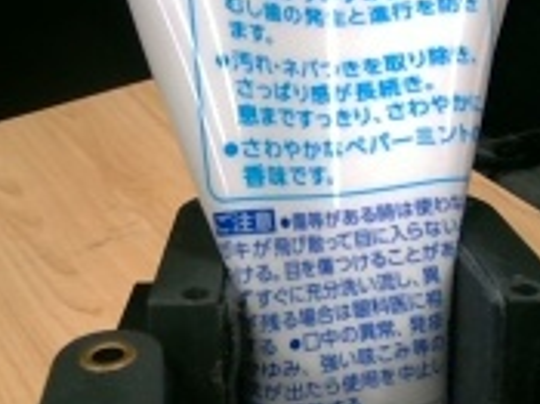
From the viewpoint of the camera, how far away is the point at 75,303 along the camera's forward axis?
0.332 m

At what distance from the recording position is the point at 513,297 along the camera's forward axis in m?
0.072

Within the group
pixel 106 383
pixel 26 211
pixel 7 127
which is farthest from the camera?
pixel 7 127

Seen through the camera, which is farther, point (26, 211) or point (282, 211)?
point (26, 211)

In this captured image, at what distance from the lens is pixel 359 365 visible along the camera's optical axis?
82 millimetres

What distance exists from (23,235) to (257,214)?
323mm

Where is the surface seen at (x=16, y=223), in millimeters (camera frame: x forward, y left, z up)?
(381, 143, -12)

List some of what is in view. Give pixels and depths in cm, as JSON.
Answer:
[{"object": "white tube", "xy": [340, 134], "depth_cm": 7.8}]

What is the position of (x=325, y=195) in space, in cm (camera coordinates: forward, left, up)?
(7.8, -0.6, 0.1)

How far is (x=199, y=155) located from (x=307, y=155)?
0.013 metres

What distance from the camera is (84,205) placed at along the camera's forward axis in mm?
396

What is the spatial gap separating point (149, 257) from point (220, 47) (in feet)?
0.960

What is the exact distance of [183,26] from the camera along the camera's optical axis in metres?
0.076

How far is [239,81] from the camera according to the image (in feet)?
0.252

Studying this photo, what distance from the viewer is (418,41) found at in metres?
0.078

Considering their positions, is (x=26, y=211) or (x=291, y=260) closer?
(x=291, y=260)

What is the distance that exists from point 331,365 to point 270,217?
0.020 metres

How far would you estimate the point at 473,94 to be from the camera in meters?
0.081
